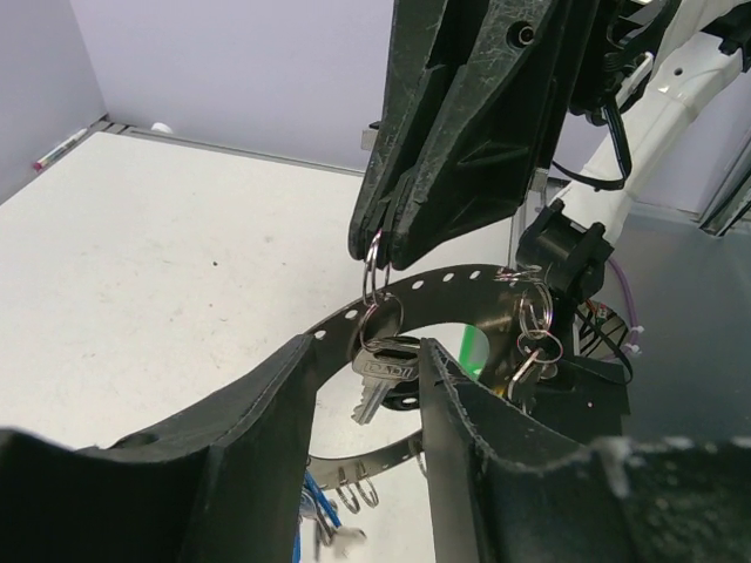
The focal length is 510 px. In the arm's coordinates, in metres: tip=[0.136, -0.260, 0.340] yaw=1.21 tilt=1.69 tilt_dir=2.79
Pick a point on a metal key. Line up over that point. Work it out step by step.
Metal key: at (385, 364)
Going straight down, the gripper lands at: (366, 351)
Gap right in the image: about 0.007 m
Gap up in the image: about 0.002 m
Image right, in the arm's axes = (cos(yaw), sin(yaw)) = (cos(1.21), sin(1.21)) = (0.353, 0.936)
Image up, in the arm's axes = (-sin(yaw), cos(yaw)) = (-0.936, 0.353)
Move = gap right * image right + gap up * image up = 0.007 * (0.353, 0.936) + 0.002 * (-0.936, 0.353) = (0.001, 0.007) m
Target = tip + move = (0.136, -0.260) + (0.001, 0.007) = (0.137, -0.253) m
Length of the move = sqrt(0.001^2 + 0.007^2) = 0.007 m
Already lined up (within 0.02 m)? 0.007 < 0.02, so yes
